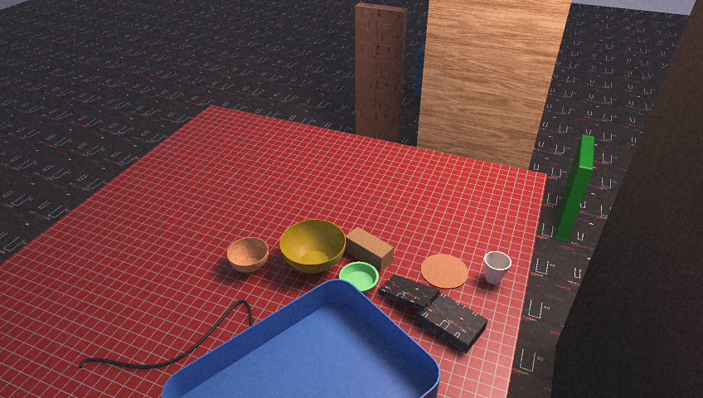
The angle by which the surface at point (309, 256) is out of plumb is 89 deg.
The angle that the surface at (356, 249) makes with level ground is 89 deg.
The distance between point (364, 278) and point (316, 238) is 15.1 cm.
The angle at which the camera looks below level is 38 deg.
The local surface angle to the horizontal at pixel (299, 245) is 44 deg.
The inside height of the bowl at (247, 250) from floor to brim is 4.1 cm.
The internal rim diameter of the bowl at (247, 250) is 8.4 cm.
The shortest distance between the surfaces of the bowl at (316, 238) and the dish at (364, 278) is 1.6 cm.
